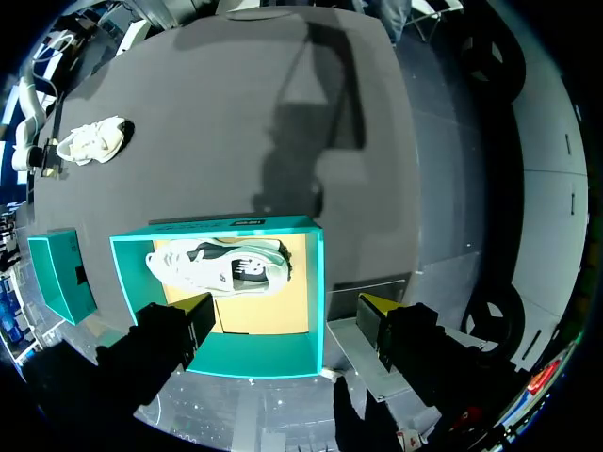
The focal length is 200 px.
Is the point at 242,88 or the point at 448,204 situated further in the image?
the point at 448,204

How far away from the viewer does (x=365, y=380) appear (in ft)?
0.641

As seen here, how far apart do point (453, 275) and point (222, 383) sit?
1906mm

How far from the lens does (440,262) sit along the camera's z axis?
4.272 ft

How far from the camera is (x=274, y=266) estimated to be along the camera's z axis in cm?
31.0

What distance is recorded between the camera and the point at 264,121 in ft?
1.210

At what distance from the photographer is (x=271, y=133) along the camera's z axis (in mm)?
374

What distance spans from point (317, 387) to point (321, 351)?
365mm

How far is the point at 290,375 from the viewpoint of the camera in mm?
306

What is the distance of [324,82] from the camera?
0.359 metres

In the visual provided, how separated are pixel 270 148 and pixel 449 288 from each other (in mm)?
1944

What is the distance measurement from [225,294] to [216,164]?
0.254 m

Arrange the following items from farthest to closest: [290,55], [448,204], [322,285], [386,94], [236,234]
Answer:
1. [448,204]
2. [386,94]
3. [290,55]
4. [322,285]
5. [236,234]

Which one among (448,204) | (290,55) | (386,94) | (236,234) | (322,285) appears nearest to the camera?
(236,234)

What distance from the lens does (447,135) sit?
1.138 meters

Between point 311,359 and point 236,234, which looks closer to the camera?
point 236,234

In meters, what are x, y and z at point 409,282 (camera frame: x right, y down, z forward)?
(0.306, 0.155, 0.446)

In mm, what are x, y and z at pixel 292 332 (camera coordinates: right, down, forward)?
(-2, 263, 433)

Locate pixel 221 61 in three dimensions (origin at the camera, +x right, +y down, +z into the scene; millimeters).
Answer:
(-170, -388, 335)

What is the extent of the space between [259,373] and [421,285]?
1507 mm

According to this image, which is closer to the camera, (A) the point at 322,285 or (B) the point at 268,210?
(A) the point at 322,285

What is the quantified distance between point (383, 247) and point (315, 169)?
0.233 meters

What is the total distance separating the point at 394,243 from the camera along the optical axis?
42.5cm
